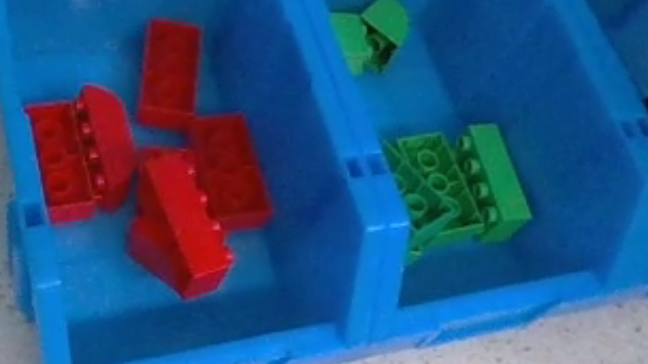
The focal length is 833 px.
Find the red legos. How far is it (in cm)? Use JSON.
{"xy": [179, 222], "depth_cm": 39.3}
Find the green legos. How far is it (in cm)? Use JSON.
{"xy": [448, 178], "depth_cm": 49.3}
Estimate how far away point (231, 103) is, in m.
0.486
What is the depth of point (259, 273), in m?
0.458
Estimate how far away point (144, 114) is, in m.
0.469
